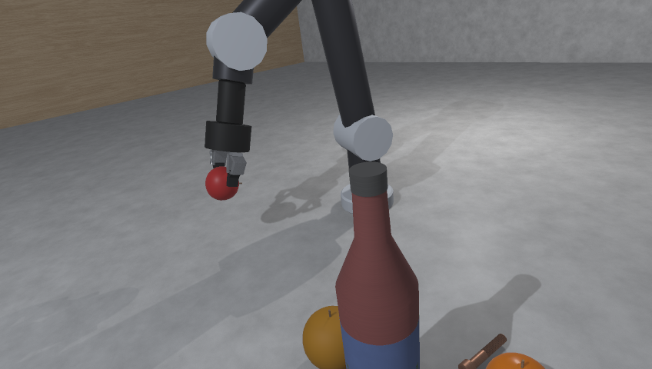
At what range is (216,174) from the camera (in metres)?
0.68

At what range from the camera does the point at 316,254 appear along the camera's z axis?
70.3cm

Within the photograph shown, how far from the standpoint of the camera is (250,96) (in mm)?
2352

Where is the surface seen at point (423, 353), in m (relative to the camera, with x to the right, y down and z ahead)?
(0.128, 0.221, 0.476)

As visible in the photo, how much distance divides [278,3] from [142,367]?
60.4 centimetres

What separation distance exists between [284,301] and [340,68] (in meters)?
0.44

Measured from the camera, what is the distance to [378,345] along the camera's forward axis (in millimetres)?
316

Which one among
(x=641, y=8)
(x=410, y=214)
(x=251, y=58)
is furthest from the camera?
(x=641, y=8)

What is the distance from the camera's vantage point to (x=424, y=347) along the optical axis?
0.48m

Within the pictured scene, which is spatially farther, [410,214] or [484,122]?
[484,122]

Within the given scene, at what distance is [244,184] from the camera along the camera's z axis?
1.06 metres

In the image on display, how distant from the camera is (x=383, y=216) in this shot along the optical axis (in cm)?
29.1

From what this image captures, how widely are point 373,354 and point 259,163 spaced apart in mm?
942

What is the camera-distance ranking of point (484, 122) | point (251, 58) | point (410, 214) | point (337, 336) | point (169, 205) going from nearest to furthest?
1. point (337, 336)
2. point (251, 58)
3. point (410, 214)
4. point (169, 205)
5. point (484, 122)

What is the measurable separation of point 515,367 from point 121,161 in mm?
1452

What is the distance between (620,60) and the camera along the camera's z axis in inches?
76.84

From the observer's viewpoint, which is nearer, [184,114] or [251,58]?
[251,58]

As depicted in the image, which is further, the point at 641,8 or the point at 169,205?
the point at 641,8

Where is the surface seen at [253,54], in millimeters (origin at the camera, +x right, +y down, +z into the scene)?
(-127, -227, 634)

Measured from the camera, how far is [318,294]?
59.9 cm

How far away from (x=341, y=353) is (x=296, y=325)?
0.429 ft

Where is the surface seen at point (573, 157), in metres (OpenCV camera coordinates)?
(0.656, -0.072, 0.959)

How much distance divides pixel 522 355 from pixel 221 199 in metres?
0.54
